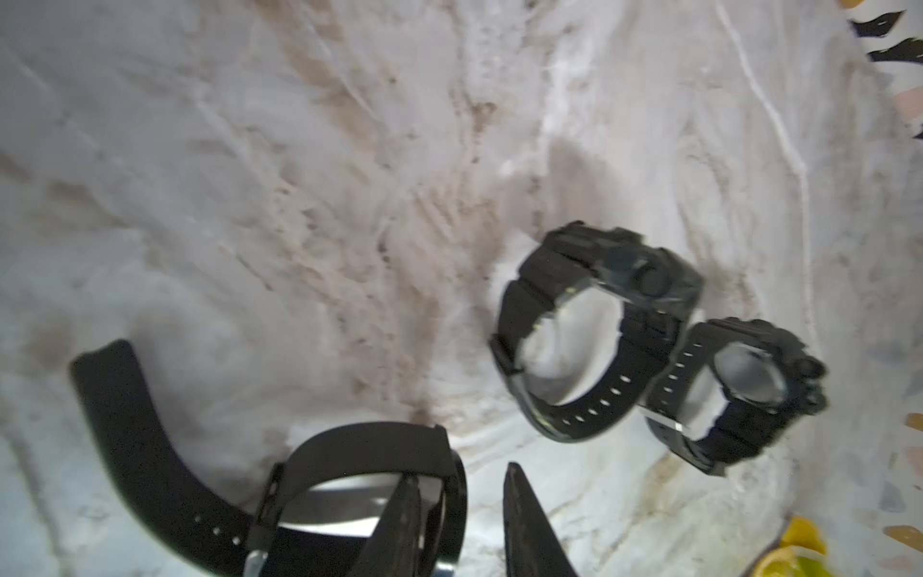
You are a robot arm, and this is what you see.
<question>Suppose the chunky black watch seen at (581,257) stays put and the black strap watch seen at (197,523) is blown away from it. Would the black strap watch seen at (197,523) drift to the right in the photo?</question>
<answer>No.</answer>
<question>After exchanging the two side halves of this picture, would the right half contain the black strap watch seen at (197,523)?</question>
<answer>Yes.</answer>
